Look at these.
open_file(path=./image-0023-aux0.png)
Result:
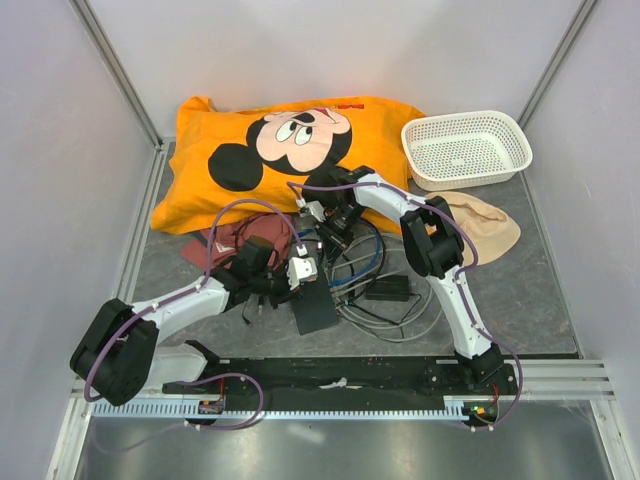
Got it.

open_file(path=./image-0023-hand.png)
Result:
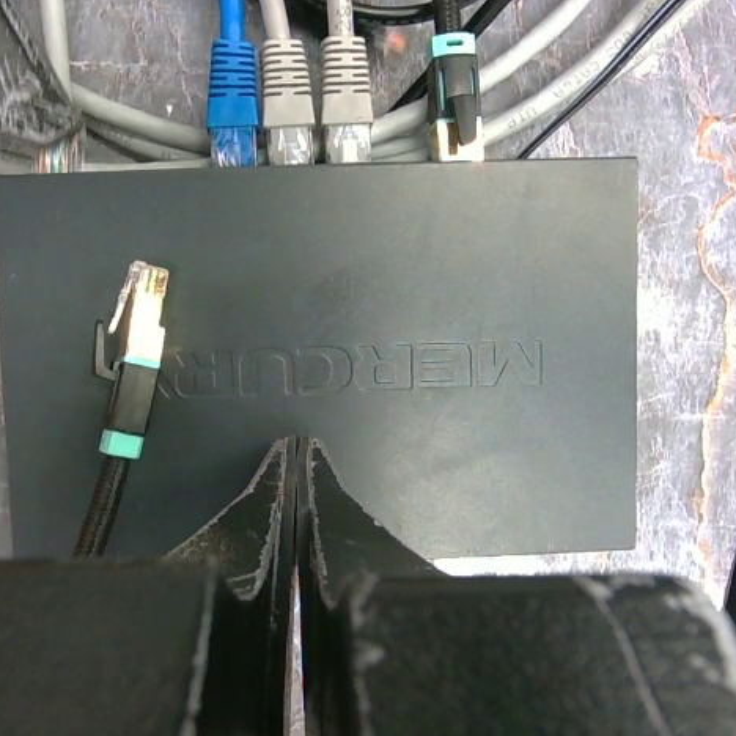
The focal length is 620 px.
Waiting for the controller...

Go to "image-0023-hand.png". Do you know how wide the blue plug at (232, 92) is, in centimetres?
1.2 centimeters.
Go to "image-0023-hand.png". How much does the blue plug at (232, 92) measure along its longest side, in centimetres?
3.1 centimeters.
